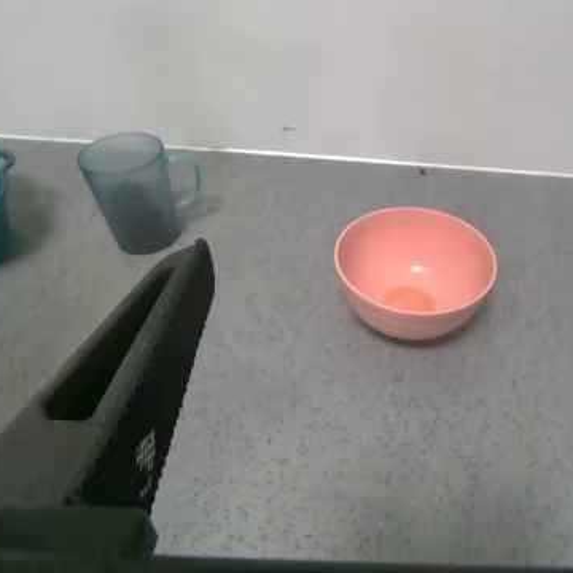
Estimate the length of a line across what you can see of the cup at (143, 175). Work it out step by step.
True span ≈ 12.4 cm
Edges: (123, 134), (175, 239)
Span in the image = √((175 - 123)² + (239 - 134)²) = 117 px
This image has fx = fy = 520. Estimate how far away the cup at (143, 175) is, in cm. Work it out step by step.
Distance from the camera = focal length × true span / span in the image = 520 × 12.4 / 117 = 55.1 cm
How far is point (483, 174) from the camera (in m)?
0.720
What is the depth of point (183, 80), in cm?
68.0
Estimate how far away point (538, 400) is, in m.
0.446
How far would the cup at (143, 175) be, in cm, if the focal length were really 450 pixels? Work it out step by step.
Distance from the camera = focal length × true span / span in the image = 450 × 12.4 / 117 = 47.7 cm
